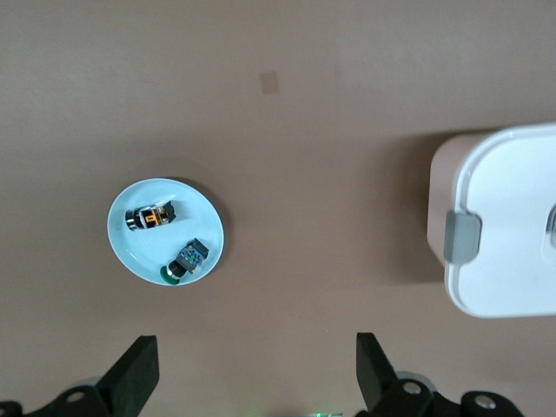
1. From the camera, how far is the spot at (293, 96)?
48.0cm
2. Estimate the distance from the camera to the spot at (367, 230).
54.7cm
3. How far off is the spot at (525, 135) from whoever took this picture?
34.2cm
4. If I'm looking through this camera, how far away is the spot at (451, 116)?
48.6cm
